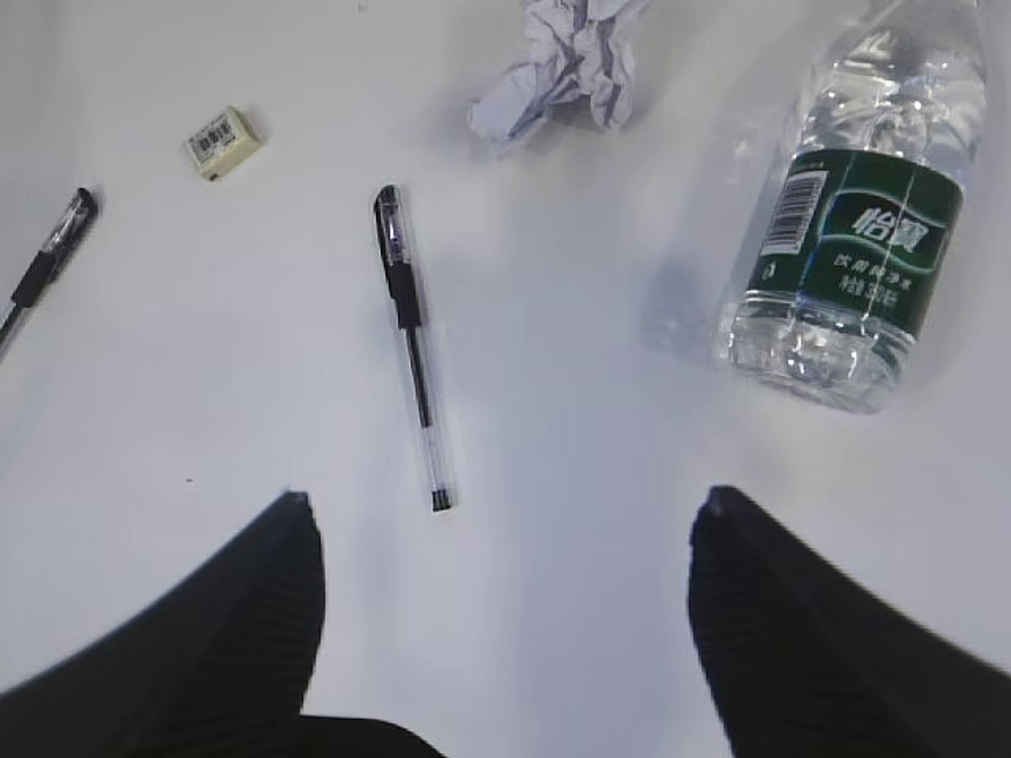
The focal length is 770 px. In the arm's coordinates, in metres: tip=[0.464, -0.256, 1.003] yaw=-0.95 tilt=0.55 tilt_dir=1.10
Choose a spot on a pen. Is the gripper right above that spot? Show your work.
Pen: at (413, 338)
Where the gripper would land: (629, 435)
Gap right in the image ≈ -0.098 m
Gap up in the image ≈ 0.043 m
Image right, in the arm's axes = (cos(yaw), sin(yaw)) = (cos(-0.95), sin(-0.95)) = (0.582, -0.813)
Image up, in the arm's axes = (-sin(yaw), cos(yaw)) = (0.813, 0.582)
Move = gap right × image right + gap up × image up = -0.098 × (0.582, -0.813) + 0.043 × (0.813, 0.582) = (-0.022, 0.105) m
Target = tip + move = (0.464, -0.256) + (-0.022, 0.105) = (0.442, -0.151) m
Length of the move = √((-0.022)² + 0.105²) = 0.107 m
Lined up (within 0.02 m)? 0.107 ≥ 0.02, so no
